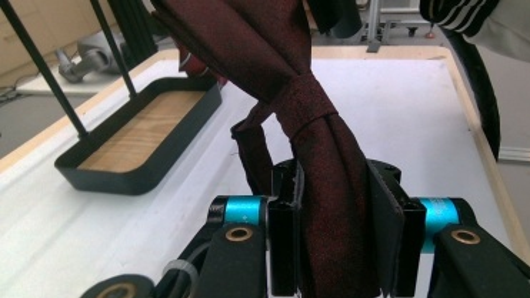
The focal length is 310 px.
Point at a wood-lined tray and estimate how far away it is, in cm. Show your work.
Location: (119, 161)
Opposite edges: (84, 189), (215, 85)
Size in the image = sqrt((215 - 84)**2 + (189 - 85)**2) = 167 px
Real size ~ 19.0 cm
Distance from the camera = focal length * real size / size in the image = 310 * 19.0 / 167 = 35.3 cm
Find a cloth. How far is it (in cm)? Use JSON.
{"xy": [246, 36], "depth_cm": 8.9}
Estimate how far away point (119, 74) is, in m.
2.082
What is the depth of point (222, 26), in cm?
8.7
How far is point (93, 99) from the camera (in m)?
0.517
